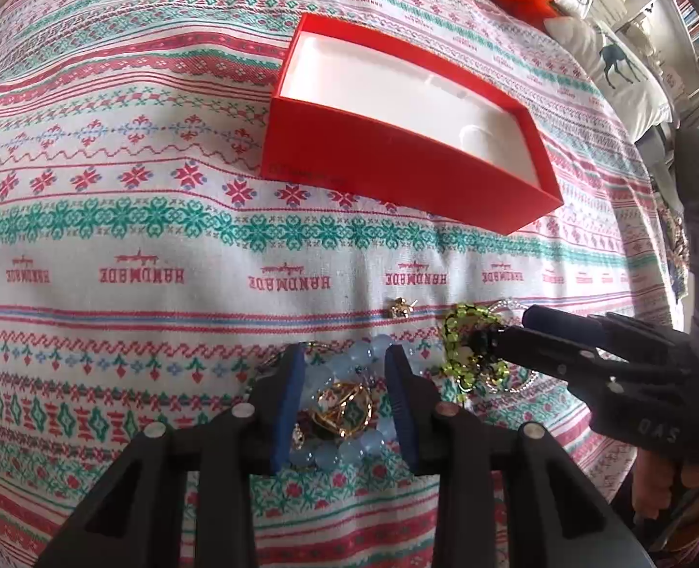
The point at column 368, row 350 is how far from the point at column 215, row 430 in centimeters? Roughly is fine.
Around 9 cm.
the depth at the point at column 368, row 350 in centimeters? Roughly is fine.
Estimated at 14 cm.
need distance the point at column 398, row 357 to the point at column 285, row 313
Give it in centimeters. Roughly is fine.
approx 5 cm
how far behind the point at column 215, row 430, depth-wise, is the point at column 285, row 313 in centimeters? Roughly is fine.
Roughly 7 cm.
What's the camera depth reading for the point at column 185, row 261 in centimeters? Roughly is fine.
The depth is 11 cm.
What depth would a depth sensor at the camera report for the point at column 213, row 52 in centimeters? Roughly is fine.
The point at column 213, row 52 sits about 14 cm away.
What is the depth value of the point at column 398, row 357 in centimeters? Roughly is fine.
Its depth is about 11 cm.
